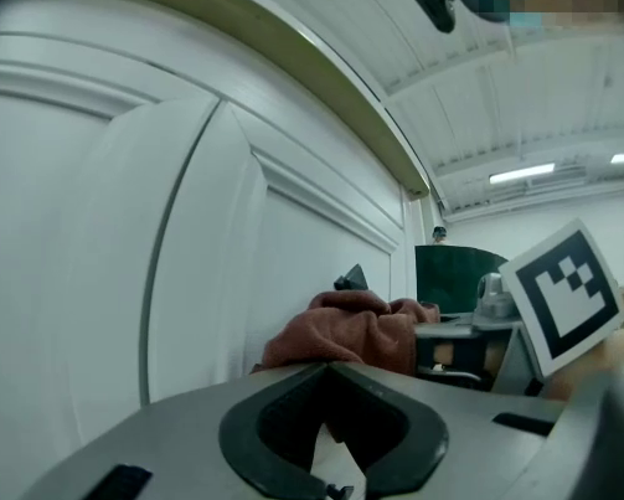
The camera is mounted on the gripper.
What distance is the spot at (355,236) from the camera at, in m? 0.194 m
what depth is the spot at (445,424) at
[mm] 36 mm
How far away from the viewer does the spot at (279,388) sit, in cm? 6.8 cm
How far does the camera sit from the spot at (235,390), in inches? 2.6 in
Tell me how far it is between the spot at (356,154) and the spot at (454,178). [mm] 3567 mm
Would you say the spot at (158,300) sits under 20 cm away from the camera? Yes
